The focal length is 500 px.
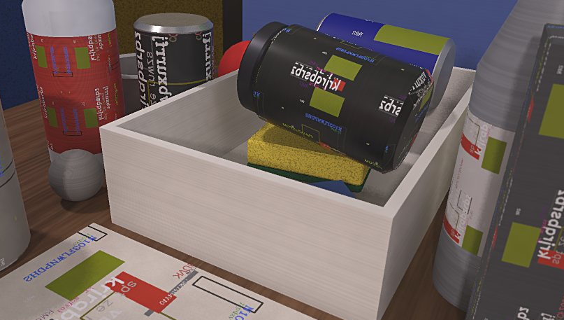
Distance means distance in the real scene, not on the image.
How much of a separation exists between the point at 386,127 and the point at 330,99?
44 millimetres

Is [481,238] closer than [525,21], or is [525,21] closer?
[525,21]

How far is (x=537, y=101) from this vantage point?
184mm

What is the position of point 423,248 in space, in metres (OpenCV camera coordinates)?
(0.098, 0.062, 0.346)

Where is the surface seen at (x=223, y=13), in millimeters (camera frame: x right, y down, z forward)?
(-281, -707, 2391)

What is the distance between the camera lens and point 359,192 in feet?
1.33

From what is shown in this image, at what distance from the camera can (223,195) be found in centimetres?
29.3

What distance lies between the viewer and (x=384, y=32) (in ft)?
1.44

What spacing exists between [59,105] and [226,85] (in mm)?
136

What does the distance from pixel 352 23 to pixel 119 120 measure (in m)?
0.23

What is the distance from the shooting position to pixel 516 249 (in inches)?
8.29

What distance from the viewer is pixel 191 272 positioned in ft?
1.03

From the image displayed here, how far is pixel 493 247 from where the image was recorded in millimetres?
216

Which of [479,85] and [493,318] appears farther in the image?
[479,85]

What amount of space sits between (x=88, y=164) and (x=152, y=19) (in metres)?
0.13

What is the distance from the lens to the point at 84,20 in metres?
0.38

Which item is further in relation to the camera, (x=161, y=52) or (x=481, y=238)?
(x=161, y=52)

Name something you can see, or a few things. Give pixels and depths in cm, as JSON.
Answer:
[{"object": "jar", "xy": [335, 93], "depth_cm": 34.7}, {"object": "ball", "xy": [75, 175], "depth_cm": 36.0}]
